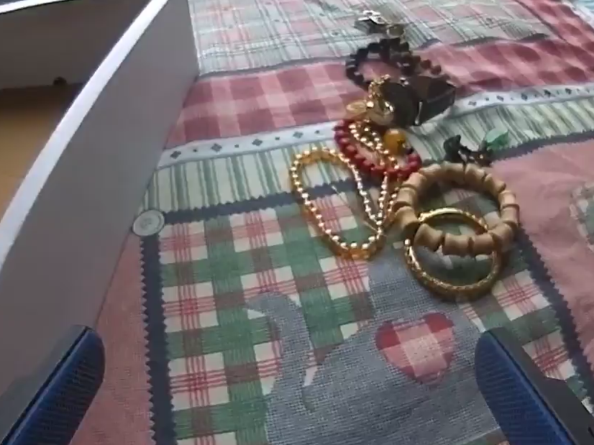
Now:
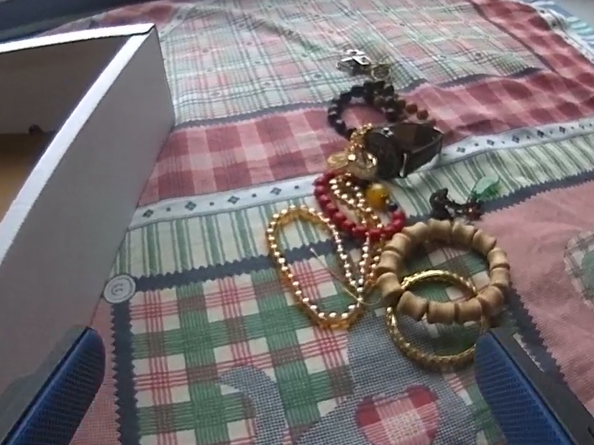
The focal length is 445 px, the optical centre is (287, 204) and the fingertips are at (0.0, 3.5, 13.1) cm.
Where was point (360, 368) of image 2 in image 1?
[380, 295]
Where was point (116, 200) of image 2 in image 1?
[142, 146]
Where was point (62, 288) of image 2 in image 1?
[90, 227]
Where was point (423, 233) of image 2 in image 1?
[437, 174]
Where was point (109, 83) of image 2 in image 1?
[137, 36]
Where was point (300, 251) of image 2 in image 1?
[322, 188]
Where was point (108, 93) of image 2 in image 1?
[136, 46]
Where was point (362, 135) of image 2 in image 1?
[379, 85]
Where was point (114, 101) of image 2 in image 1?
[141, 54]
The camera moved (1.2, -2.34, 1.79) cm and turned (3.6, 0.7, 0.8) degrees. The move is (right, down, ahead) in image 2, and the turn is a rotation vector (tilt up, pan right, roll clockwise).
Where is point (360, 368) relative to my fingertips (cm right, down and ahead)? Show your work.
In image 1: (380, 295)
Lens distortion: too large to triangulate
Depth ≈ 23.7 cm
Right of the camera ≈ 4.2 cm
Down from the camera ≈ 9.3 cm
Offset = (right, down, depth) − fingertips = (4.2, 9.3, 23.7) − (0.0, 3.5, 13.1) = (4.2, 5.8, 10.6) cm
Between the fingers? no
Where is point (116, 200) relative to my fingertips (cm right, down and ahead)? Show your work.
In image 1: (142, 146)
Lens distortion: too large to triangulate
Depth ≈ 29.6 cm
Right of the camera ≈ -12.0 cm
Down from the camera ≈ -0.3 cm
Offset = (right, down, depth) − fingertips = (-12.0, -0.3, 29.6) − (0.0, 3.5, 13.1) = (-12.0, -3.8, 16.5) cm
Between the fingers? no
